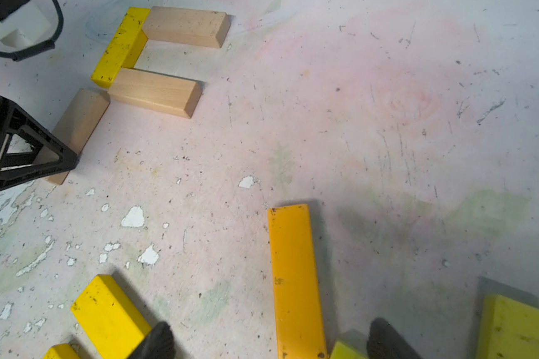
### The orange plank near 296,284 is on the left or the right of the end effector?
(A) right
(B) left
(A) right

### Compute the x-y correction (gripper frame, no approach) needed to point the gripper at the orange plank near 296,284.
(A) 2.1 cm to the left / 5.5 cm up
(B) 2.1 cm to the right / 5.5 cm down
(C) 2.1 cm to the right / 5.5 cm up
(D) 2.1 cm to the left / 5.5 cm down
(B) 2.1 cm to the right / 5.5 cm down

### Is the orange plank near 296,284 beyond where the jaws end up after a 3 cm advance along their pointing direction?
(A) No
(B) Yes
(B) Yes

